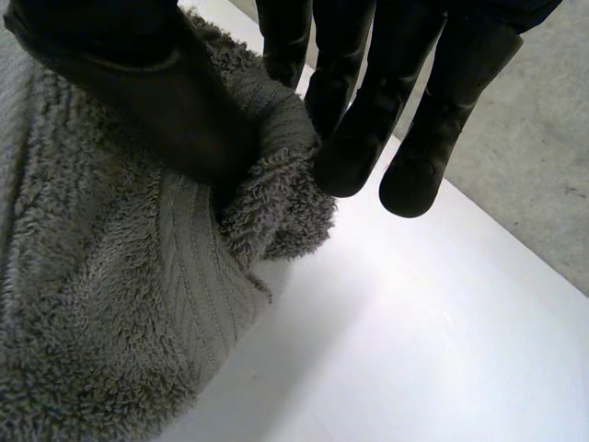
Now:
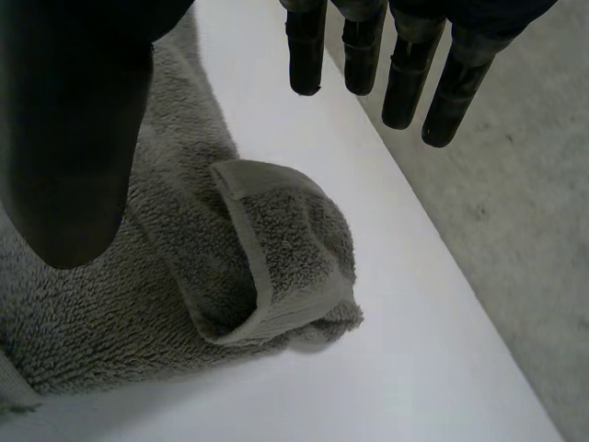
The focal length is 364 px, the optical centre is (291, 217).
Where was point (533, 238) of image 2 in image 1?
[504, 132]
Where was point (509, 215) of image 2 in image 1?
[477, 120]
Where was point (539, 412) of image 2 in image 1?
[556, 278]
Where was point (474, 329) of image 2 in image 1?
[479, 228]
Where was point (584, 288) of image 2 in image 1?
[560, 159]
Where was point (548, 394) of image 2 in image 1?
[560, 261]
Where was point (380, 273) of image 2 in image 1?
[383, 207]
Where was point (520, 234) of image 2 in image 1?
[491, 132]
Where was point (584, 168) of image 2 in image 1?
[527, 55]
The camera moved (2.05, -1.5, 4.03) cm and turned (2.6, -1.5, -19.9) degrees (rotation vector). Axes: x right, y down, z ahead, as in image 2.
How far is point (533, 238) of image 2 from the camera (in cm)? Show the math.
Same point in image 1: (504, 132)
Lens distortion: small
Corrected for the turn = (504, 132) rotated by (-2.6, 1.5, 19.9) degrees = (529, 227)
Disparity in y = 227 - 238 = -11 px
Pixels from centre = 227 - 217 = 10 px
Depth = (focal length × move down - pixels from centre × move ahead) / disparity = (364 × (-1.5) - 10 × 4.03) / (-11) = (-546 - 40.3) / (-11) = -586.3 / (-11) = 53.3 cm
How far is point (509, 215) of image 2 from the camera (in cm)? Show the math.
Same point in image 1: (477, 120)
Lens distortion: small
Corrected for the turn = (477, 120) rotated by (-2.6, 1.5, 19.9) degrees = (507, 207)
Disparity in y = 207 - 215 = -8 px, too small to triangulate
Depth by eye ≈ 55.4 cm
